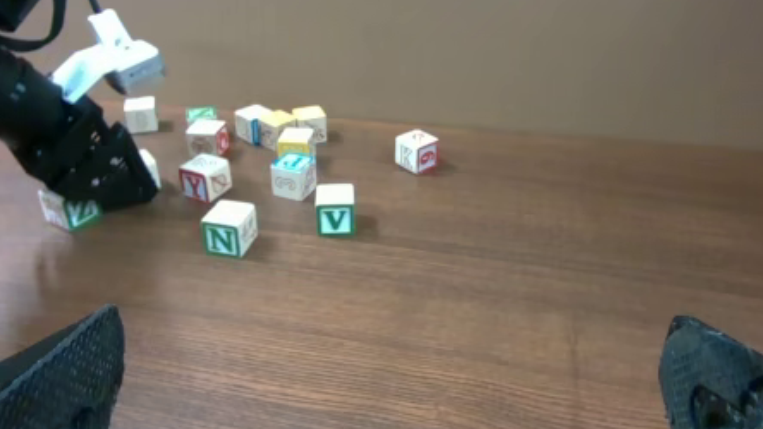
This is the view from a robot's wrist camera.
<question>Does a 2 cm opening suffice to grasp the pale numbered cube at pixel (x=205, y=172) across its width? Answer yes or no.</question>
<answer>no</answer>
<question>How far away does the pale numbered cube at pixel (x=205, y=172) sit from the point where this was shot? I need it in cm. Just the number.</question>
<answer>47.4</answer>
